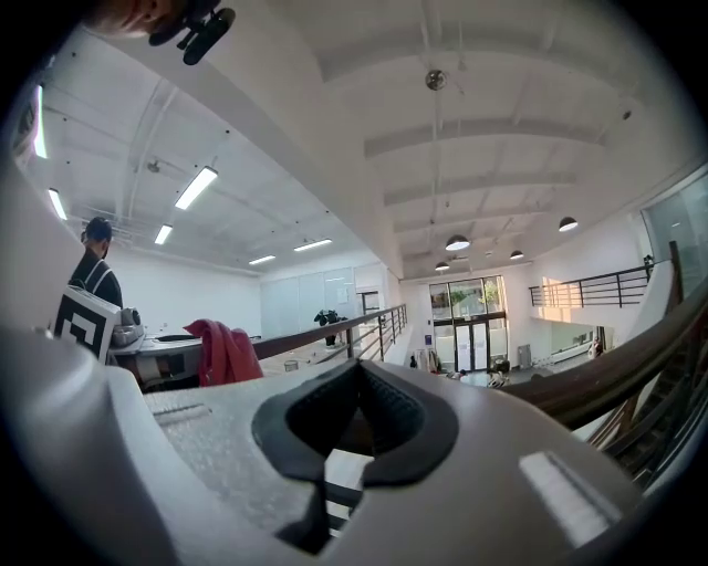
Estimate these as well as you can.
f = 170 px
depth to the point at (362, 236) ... 239.5 cm.
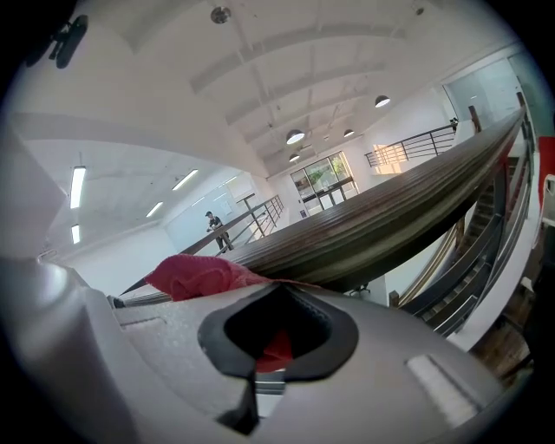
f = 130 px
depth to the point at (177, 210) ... 492.6 cm.
